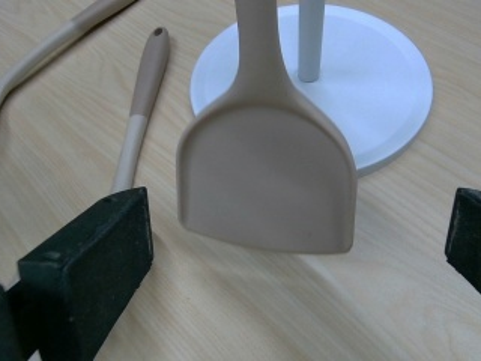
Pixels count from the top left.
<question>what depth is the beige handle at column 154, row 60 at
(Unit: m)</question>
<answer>0.303 m</answer>
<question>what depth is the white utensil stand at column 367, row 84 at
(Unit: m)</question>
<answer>0.277 m</answer>
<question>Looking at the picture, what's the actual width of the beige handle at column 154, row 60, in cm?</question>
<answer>2.3 cm</answer>
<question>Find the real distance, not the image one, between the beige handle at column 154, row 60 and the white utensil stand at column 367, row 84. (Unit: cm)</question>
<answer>19.4 cm</answer>
